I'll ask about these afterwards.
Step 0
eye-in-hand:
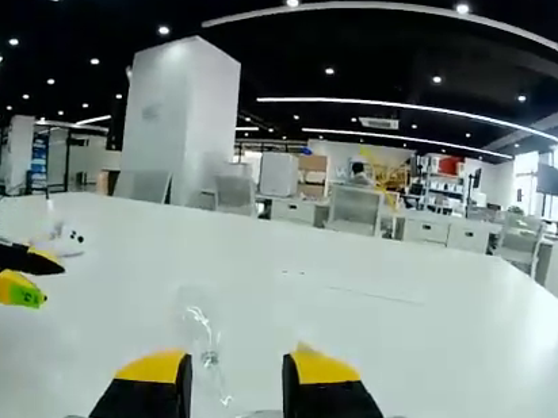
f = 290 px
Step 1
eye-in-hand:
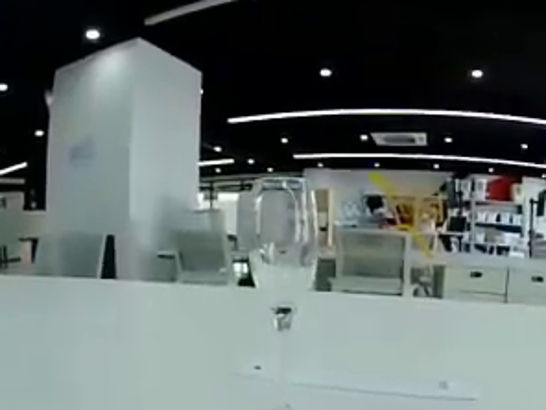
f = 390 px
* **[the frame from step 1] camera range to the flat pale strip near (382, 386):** 0.42 meters.
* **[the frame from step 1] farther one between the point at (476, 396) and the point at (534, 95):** The point at (534, 95).
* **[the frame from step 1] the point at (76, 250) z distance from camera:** 1.76 meters.
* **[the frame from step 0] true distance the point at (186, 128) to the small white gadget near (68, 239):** 2.44 meters.
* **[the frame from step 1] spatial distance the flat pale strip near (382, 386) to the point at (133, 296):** 0.82 meters.
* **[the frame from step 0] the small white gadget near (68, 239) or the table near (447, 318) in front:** The table.
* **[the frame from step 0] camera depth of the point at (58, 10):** 1.93 meters.
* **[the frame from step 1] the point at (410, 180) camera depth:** 5.29 meters.
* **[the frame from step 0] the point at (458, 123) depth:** 4.89 meters.
